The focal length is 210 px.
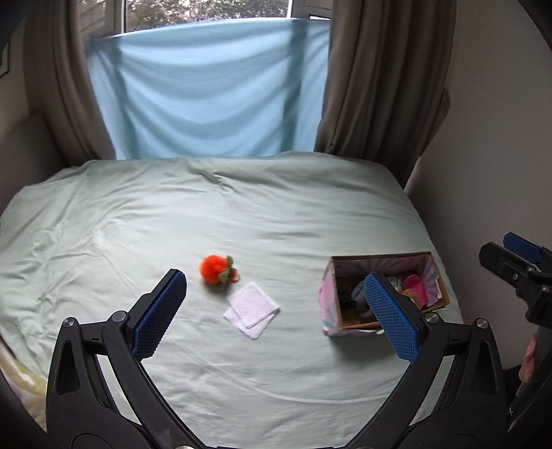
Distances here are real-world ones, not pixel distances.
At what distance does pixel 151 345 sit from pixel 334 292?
0.40m

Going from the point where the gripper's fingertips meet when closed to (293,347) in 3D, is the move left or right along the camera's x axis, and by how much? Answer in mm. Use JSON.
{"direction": "right", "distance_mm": 39}

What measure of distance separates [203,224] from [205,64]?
2.359 ft

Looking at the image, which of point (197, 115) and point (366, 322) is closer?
point (366, 322)

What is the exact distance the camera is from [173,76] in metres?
0.76

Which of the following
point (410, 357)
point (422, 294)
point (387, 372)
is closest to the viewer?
point (410, 357)

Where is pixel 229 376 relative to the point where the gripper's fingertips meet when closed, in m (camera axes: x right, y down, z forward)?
(-0.100, 0.315, 0.221)

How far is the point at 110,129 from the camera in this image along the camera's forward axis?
87.9 cm

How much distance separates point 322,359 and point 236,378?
19.3cm

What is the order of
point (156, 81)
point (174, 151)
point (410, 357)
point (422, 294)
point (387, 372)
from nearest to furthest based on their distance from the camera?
point (410, 357)
point (387, 372)
point (422, 294)
point (156, 81)
point (174, 151)

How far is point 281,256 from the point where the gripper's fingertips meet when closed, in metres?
0.45

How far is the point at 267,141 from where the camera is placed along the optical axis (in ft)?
3.50

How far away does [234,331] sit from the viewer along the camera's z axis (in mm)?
426

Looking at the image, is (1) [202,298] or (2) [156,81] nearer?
(1) [202,298]

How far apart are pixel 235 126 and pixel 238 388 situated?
1.05 m

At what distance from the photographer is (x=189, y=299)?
0.47 m

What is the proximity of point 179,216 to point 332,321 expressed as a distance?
1.770ft

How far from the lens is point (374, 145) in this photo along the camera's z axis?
89.6 cm

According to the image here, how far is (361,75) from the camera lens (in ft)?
2.00

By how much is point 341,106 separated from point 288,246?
0.56 metres

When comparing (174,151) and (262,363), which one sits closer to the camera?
(262,363)

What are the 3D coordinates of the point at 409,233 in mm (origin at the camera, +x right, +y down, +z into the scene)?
(467, 70, 637)

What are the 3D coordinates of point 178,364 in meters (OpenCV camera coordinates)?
(-0.217, 0.336, 0.348)

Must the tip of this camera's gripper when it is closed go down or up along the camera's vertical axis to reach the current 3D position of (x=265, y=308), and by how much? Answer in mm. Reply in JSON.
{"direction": "down", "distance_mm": 188}

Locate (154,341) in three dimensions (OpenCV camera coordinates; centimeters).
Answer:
(-5.2, 5.4, 6.8)

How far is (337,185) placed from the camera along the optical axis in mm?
770

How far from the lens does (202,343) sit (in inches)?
15.56
